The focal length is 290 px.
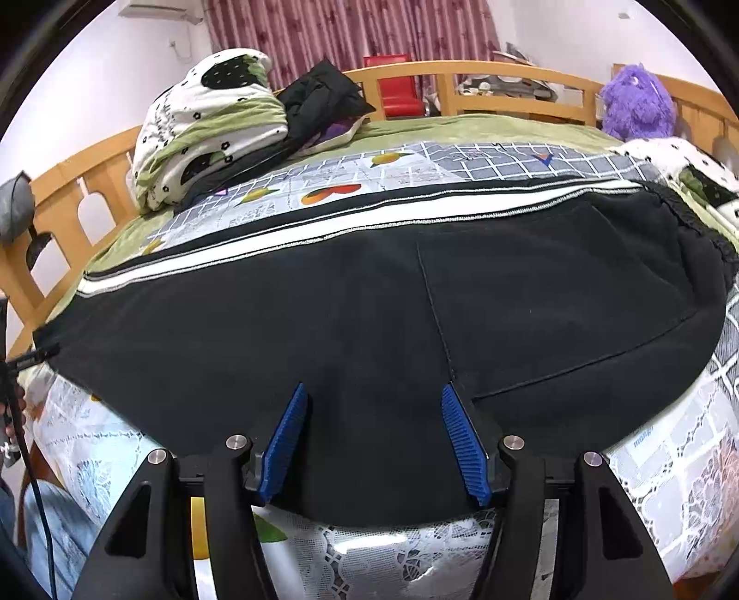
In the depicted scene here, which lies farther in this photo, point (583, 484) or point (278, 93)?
point (278, 93)

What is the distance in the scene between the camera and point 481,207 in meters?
0.234

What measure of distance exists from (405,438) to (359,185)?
1.125ft

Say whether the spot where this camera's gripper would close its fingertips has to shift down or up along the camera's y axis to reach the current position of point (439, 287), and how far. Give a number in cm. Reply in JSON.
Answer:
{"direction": "up", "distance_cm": 5.4}

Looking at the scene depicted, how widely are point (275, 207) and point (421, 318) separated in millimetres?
307

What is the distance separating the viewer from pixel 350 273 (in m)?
0.201

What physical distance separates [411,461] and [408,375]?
4.2 centimetres

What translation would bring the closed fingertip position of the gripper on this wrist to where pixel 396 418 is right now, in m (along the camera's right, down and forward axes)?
(0.009, 0.009, -0.011)

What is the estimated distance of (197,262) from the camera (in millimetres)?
291

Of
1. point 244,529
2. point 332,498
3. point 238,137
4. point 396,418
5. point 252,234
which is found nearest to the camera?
point 244,529

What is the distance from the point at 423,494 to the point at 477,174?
39.6cm

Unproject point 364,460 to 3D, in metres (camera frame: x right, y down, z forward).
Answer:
(-0.004, 0.061, 0.108)

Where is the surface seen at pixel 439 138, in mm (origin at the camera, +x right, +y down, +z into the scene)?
(162, -444, 606)

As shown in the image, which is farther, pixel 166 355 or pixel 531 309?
pixel 166 355

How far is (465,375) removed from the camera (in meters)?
0.127

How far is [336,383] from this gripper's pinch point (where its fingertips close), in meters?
0.022

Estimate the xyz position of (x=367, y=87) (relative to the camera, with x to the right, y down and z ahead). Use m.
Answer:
(-0.026, -0.846, 0.808)

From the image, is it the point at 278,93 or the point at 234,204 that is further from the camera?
the point at 278,93

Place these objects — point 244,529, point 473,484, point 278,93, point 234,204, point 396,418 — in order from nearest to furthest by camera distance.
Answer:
point 244,529 → point 473,484 → point 396,418 → point 234,204 → point 278,93

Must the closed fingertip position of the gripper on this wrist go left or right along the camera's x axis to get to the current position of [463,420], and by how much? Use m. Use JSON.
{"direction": "right", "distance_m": 0.029}

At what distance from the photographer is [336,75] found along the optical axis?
626mm

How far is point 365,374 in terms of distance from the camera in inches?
5.44

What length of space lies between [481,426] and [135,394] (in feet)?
0.741

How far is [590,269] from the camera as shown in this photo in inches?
6.11

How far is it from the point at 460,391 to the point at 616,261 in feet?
0.541

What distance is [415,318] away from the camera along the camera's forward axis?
159mm

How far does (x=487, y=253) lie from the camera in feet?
0.621
